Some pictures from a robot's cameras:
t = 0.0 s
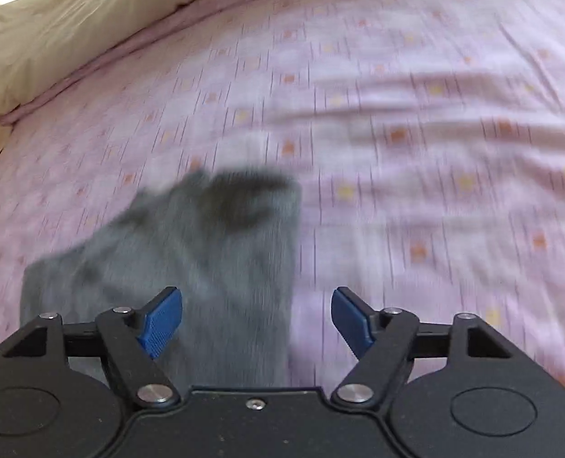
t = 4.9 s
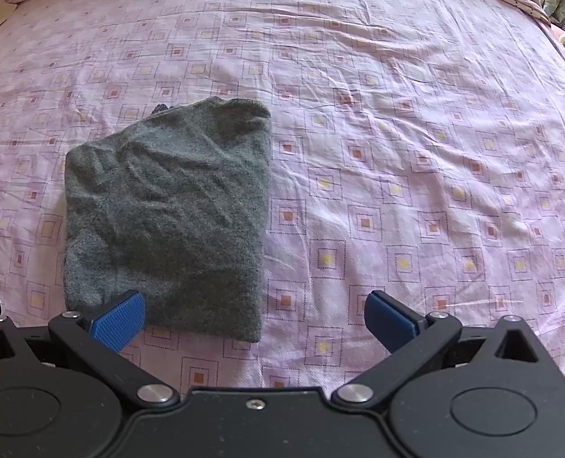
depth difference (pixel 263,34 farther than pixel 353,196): 10cm
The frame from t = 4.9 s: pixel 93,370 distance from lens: 6cm
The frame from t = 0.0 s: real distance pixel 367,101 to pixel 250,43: 19cm
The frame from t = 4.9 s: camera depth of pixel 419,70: 46cm
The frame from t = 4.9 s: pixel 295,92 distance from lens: 44cm
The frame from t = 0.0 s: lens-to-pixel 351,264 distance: 22cm
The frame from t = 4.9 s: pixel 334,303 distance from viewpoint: 34cm
